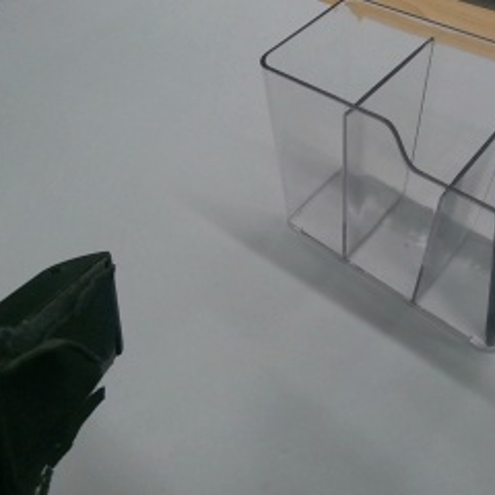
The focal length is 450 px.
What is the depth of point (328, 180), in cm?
19.0
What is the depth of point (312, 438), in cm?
18.8
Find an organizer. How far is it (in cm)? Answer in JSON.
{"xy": [386, 83], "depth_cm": 17.0}
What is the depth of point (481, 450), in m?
0.180
